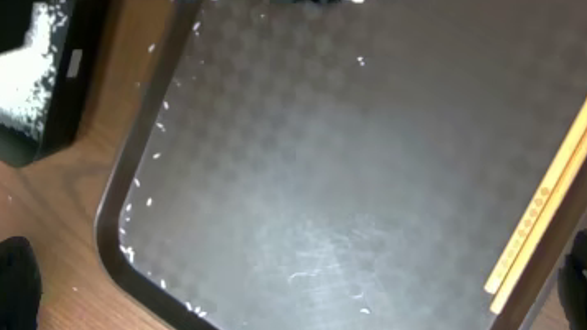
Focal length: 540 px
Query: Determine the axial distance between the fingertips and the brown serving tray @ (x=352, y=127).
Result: ~24.2 centimetres.
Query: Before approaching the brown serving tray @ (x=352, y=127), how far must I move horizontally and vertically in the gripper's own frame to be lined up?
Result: Right 3.9 centimetres; down 10.2 centimetres.
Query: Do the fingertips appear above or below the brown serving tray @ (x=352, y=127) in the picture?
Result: Below.
